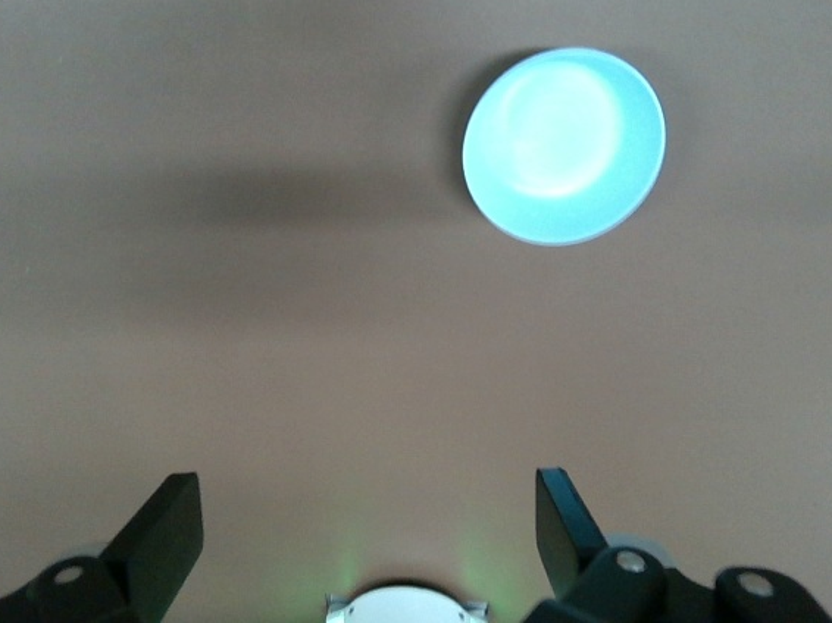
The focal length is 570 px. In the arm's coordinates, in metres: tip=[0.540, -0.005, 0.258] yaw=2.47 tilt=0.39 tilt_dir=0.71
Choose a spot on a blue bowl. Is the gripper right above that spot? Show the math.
Blue bowl: pixel (565, 134)
Spot straight below the gripper: (416, 174)
Offset right in the picture ≈ 0.099 m
Offset up in the picture ≈ 0.031 m
Picture right, in the arm's axes = (cos(yaw), sin(yaw)) = (cos(2.47), sin(2.47)) = (-0.783, 0.622)
Picture up, in the arm's axes = (-sin(yaw), cos(yaw)) = (-0.622, -0.783)
Move = offset right × picture right + offset up × picture up = 0.099 × (-0.783, 0.622) + 0.031 × (-0.622, -0.783) = (-0.097, 0.037) m
Target = tip + move = (0.540, -0.005) + (-0.097, 0.037) = (0.443, 0.032) m
Distance to move = √((-0.097)² + 0.037²) = 0.104 m
Lined up (within 0.02 m)? 0.104 ≥ 0.02, so no
